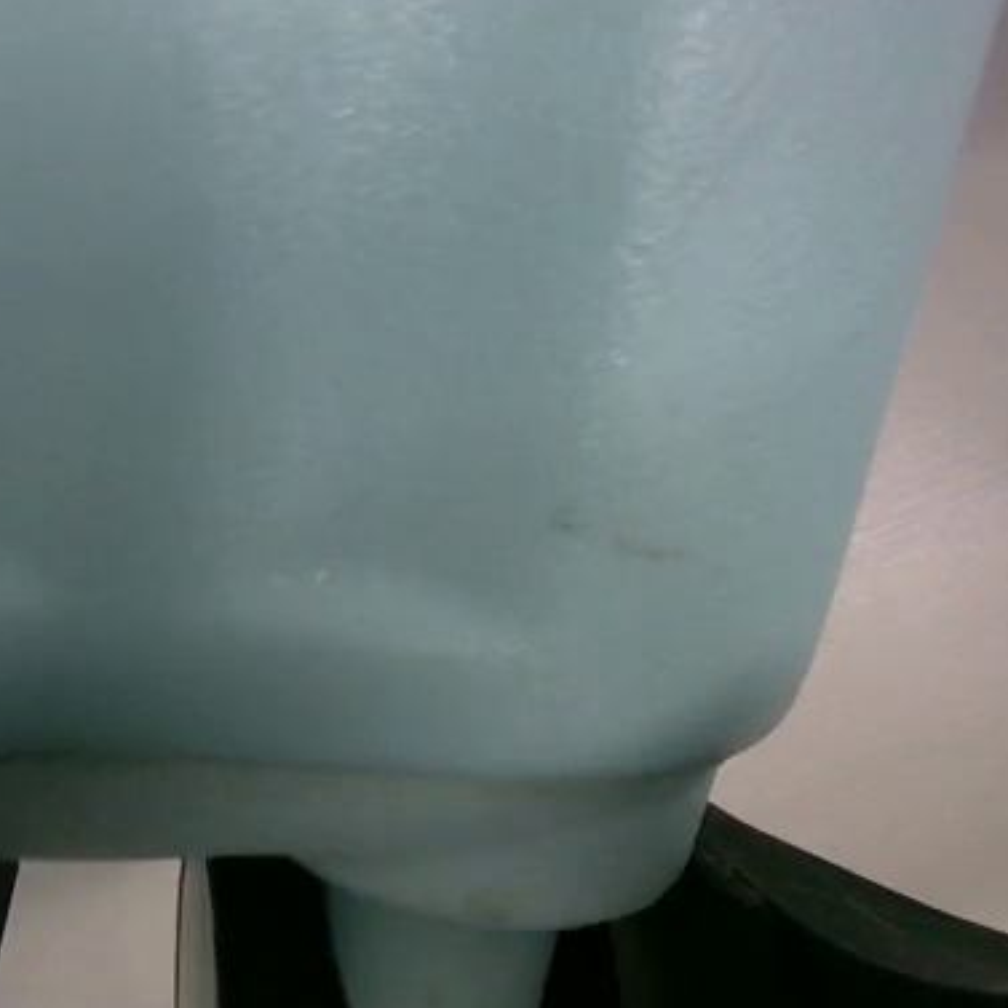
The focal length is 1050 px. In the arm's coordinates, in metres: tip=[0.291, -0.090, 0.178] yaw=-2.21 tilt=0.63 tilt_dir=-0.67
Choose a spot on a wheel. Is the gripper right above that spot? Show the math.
Wheel: at (255, 971)
Where the gripper would land: (309, 757)
Error right in the image ≈ -0.005 m
Error up in the image ≈ -0.005 m
Image right, in the arm's axes = (cos(yaw), sin(yaw)) = (cos(-2.21), sin(-2.21)) = (-0.597, -0.803)
Image up, in the arm's axes = (-sin(yaw), cos(yaw)) = (0.803, -0.597)
Move = error right × image right + error up × image up = -0.005 × (-0.597, -0.803) + (-0.005) × (0.803, -0.597) = (-0.001, 0.007) m
Goal = tip + move = (0.291, -0.090) + (-0.001, 0.007) = (0.290, -0.083) m
Length of the move = √((-0.001)² + 0.007²) = 0.007 m
Lined up (within 0.02 m)? 0.007 < 0.02, so yes
